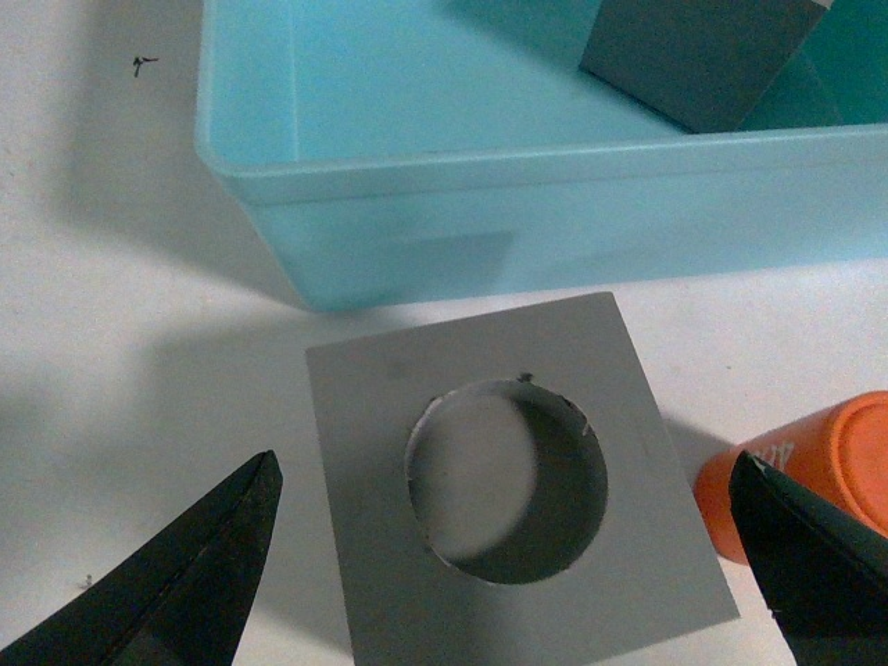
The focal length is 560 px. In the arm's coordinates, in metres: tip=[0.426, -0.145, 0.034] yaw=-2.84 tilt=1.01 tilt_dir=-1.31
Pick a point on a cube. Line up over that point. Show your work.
Cube: pixel (508, 479)
Spot straight below the gripper: (464, 504)
Gap right in the picture ≈ 0.012 m
Gap up in the picture ≈ 0.008 m
Picture right, in the arm's axes = (cos(yaw), sin(yaw)) = (cos(-2.84), sin(-2.84)) = (-0.955, -0.297)
Picture up, in the arm's axes = (-sin(yaw), cos(yaw)) = (0.297, -0.955)
Move = gap right × picture right + gap up × picture up = 0.012 × (-0.955, -0.297) + 0.008 × (0.297, -0.955) = (-0.009, -0.011) m
Target = tip + move = (0.426, -0.145) + (-0.009, -0.011) = (0.417, -0.156) m
Length of the move = √((-0.009)² + (-0.011)²) = 0.014 m
Already lined up (within 0.02 m)? 0.014 < 0.02, so yes
